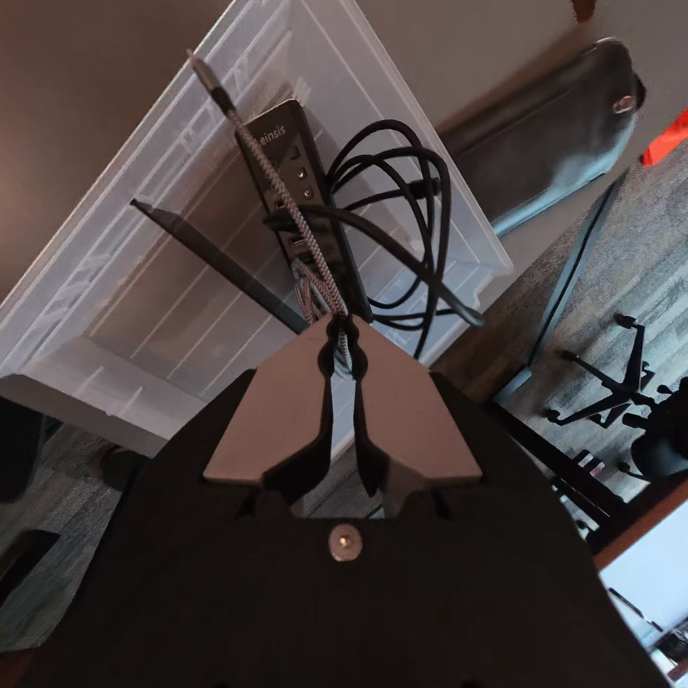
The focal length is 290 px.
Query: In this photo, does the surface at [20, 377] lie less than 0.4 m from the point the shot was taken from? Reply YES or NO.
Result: YES
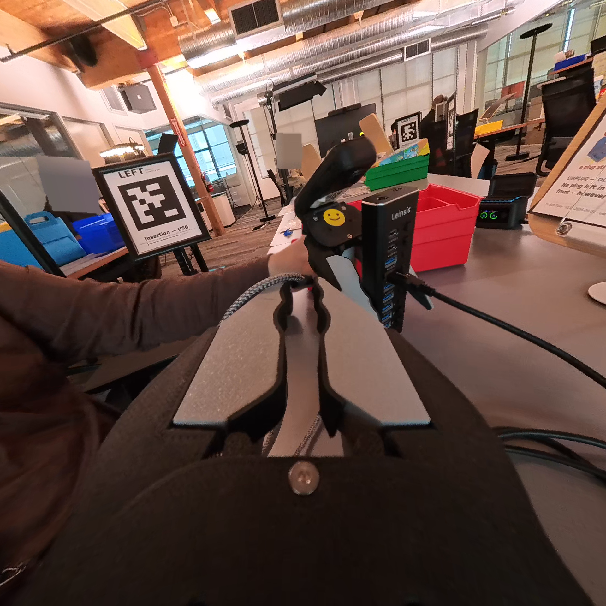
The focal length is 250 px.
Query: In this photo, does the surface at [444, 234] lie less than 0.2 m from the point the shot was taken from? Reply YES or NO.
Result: NO
